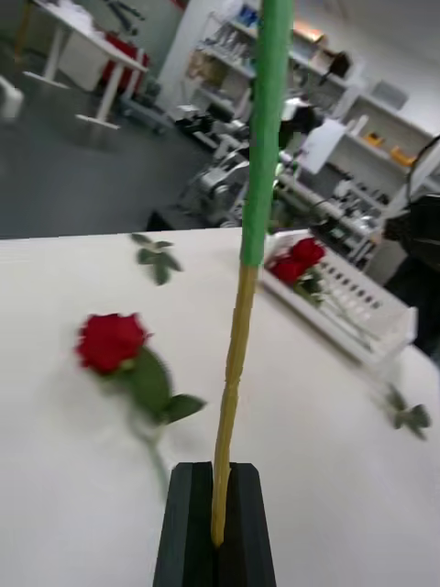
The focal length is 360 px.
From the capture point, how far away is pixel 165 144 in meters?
5.190

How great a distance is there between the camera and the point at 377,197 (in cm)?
550.0

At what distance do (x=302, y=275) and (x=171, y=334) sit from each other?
44.5 cm

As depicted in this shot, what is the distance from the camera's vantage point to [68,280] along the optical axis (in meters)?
0.513

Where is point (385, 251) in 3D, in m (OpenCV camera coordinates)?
(0.801, -0.201, 1.713)

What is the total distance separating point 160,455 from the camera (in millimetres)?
366

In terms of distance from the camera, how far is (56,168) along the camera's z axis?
275.9 centimetres

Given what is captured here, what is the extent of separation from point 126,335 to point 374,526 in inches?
15.08

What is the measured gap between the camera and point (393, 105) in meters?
5.118

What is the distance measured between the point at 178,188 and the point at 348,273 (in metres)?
3.143

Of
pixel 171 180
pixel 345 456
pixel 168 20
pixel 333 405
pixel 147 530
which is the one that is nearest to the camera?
pixel 147 530

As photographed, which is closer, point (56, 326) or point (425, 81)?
point (56, 326)

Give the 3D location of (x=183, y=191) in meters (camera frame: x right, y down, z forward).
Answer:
(-0.360, -1.078, 3.779)

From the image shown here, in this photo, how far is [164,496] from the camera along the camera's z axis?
0.334m

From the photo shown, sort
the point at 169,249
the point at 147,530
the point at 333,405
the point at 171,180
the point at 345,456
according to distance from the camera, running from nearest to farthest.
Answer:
the point at 147,530 → the point at 345,456 → the point at 333,405 → the point at 169,249 → the point at 171,180

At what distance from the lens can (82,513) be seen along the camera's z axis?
0.289m

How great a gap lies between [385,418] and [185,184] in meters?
3.764

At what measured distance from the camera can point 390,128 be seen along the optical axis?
5.221m

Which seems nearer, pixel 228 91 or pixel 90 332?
pixel 90 332

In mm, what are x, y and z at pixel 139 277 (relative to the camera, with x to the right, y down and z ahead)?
(-134, -28, 616)

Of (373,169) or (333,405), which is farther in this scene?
(373,169)

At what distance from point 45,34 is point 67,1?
38.77 inches

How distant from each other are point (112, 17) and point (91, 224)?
4.802 metres
